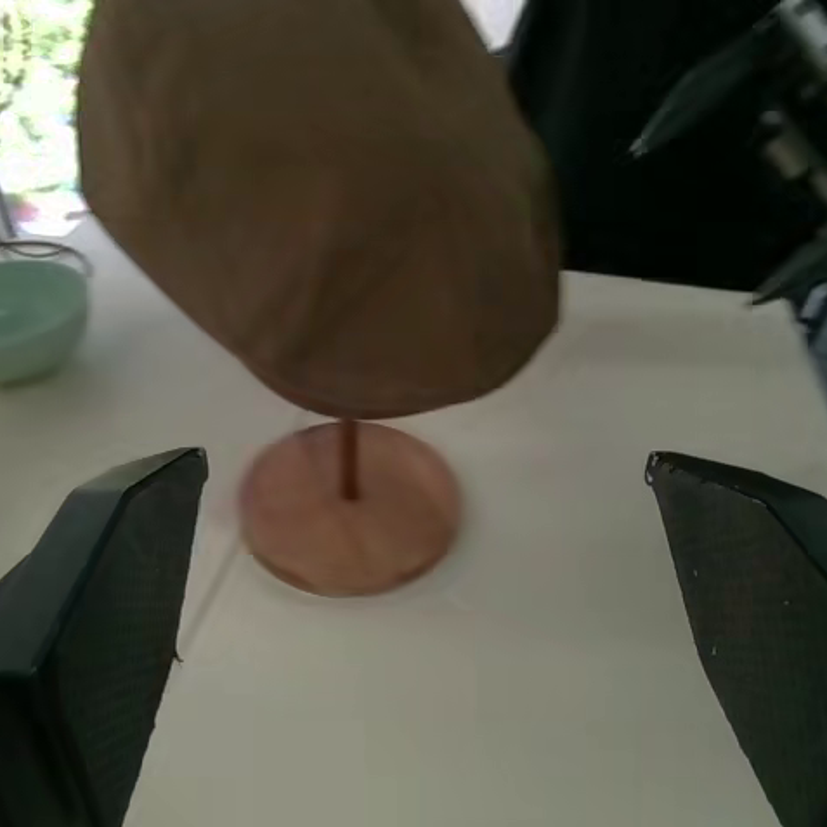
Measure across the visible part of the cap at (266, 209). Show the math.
Physical size ≈ 18.9 cm
Endpoints: (91, 209), (553, 209)
Size in the image = 553 − 91 = 462 px
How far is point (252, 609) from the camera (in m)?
0.372
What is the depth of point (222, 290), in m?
0.266
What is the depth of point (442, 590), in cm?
38.5
